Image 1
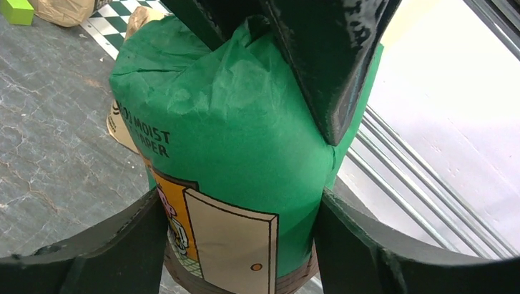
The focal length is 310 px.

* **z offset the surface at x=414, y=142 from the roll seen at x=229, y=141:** 0.571 meters
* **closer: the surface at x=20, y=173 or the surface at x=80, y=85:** the surface at x=20, y=173
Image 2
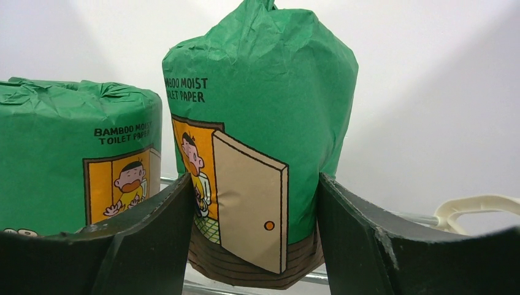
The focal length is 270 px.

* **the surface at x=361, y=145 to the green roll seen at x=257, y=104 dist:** 0.411 meters
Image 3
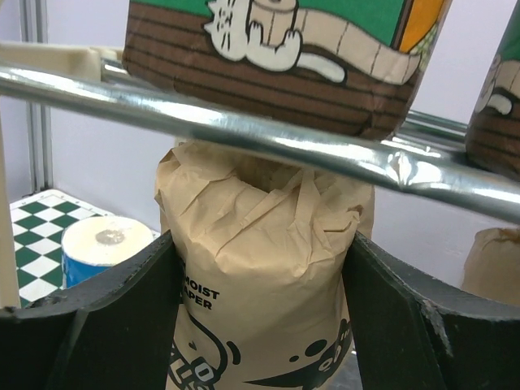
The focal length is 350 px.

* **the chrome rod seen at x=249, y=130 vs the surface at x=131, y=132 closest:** the chrome rod seen at x=249, y=130
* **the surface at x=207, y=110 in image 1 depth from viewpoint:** 0.079 meters
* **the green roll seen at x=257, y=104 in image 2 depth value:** 0.105 meters
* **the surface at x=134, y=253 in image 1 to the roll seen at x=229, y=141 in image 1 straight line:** 0.045 meters
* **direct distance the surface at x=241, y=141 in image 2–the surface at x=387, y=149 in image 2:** 0.425 meters
